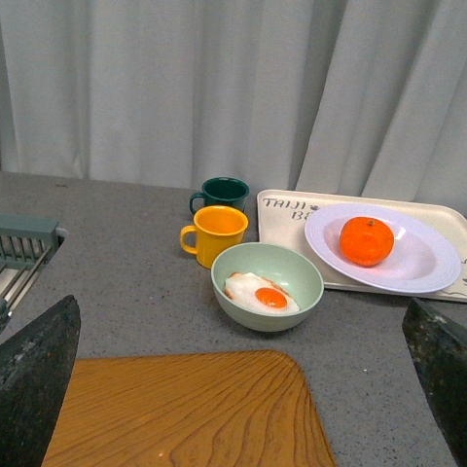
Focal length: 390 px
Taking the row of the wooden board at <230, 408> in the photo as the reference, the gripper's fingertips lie above it.
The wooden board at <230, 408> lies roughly 302 mm from the fingertips.
